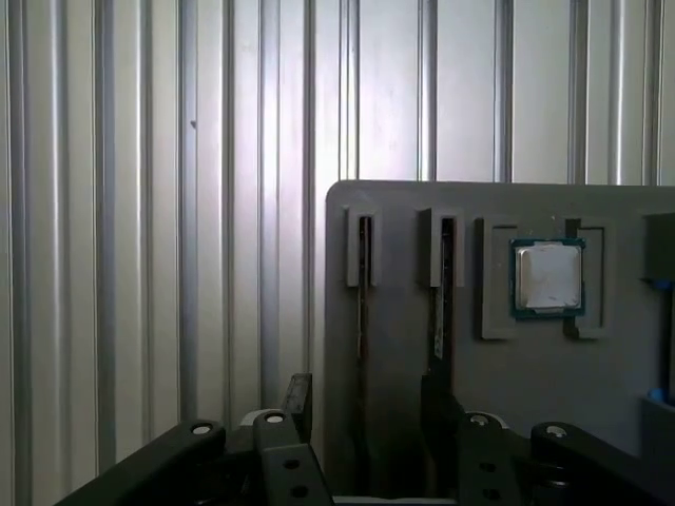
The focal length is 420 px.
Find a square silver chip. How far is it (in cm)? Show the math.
Position in the image: (550, 284)
Opposite edges: (548, 241), (548, 312)
Apparent size = 312 - 241 = 71 px
Real size ≈ 3.3 cm
Distance from the camera = focal length * real size / apparent size = 420 * 3.3 / 71 = 19.5 cm
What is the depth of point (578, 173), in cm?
21.2
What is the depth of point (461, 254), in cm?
18.0
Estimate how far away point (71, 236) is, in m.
0.200
